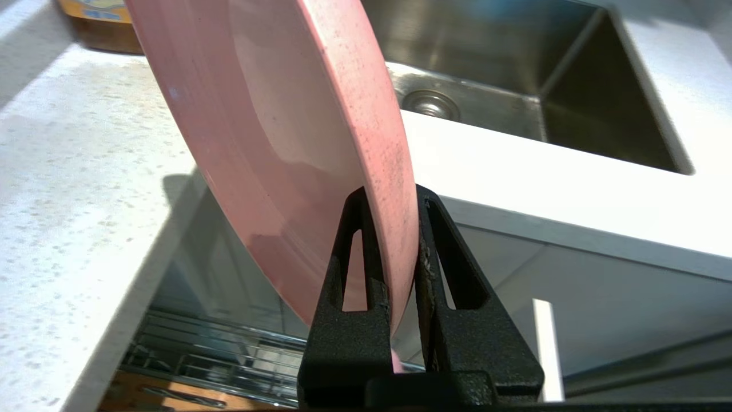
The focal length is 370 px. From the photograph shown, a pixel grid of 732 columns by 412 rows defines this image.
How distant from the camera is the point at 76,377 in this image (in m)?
0.248

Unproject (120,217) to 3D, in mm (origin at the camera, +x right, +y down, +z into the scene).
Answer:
(-217, 5, 325)

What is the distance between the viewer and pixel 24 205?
1.052ft

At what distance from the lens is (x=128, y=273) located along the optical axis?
29.6 centimetres

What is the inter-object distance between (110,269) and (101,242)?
0.030 meters

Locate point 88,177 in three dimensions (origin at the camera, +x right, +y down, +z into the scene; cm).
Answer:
(-26.1, -3.2, 34.6)

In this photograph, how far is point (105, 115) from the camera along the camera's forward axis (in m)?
0.396

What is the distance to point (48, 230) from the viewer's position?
308 mm

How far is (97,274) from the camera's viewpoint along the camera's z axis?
291 millimetres

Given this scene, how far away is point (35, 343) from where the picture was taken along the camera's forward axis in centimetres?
25.6

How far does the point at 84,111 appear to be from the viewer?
393 mm

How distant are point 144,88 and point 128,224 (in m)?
0.192

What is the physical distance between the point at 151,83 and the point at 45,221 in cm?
19.5

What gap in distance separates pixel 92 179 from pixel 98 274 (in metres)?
0.106

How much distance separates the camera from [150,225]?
0.324 metres

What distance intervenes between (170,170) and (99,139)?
0.086 meters

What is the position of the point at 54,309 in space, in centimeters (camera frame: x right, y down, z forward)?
(-23.0, 7.2, 27.2)

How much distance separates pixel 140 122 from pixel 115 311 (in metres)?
0.216
